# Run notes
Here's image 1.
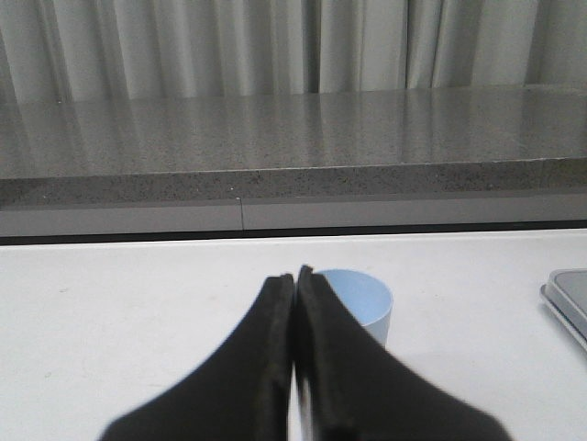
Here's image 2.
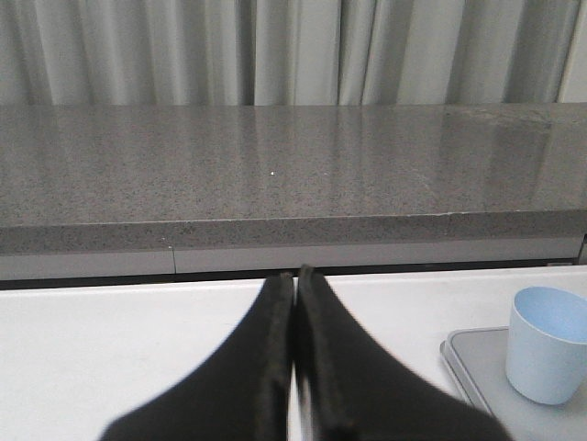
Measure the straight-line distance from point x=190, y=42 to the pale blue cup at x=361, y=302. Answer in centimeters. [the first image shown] about 93.0 centimetres
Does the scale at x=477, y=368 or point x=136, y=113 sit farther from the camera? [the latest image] point x=136, y=113
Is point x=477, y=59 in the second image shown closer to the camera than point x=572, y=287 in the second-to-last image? no
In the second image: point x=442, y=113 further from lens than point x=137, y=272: yes
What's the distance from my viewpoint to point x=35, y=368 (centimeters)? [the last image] about 47.9 centimetres
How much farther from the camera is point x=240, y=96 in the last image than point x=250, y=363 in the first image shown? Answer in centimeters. 106.7 centimetres
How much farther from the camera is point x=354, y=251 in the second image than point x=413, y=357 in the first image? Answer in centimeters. 24.4 centimetres
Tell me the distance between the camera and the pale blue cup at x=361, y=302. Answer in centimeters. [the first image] about 35.5 centimetres
